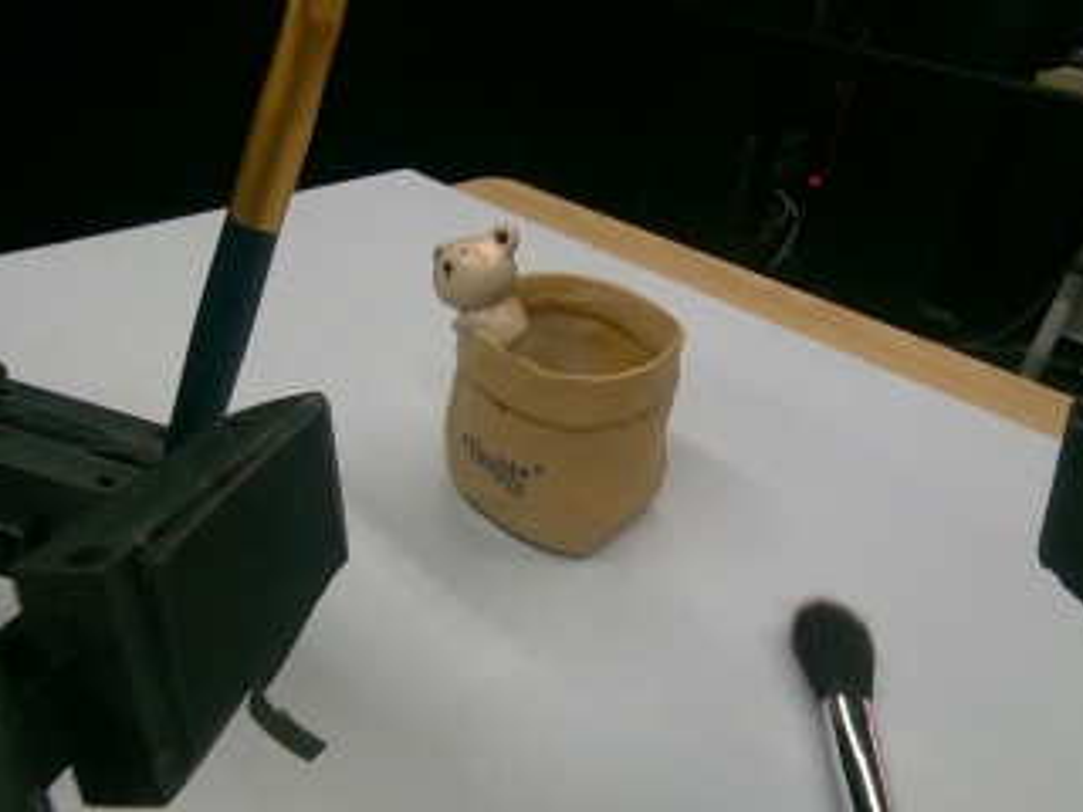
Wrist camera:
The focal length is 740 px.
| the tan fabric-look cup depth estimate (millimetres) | 226 |
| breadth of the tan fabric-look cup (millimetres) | 74 |
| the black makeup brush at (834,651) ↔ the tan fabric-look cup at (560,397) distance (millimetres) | 113 |
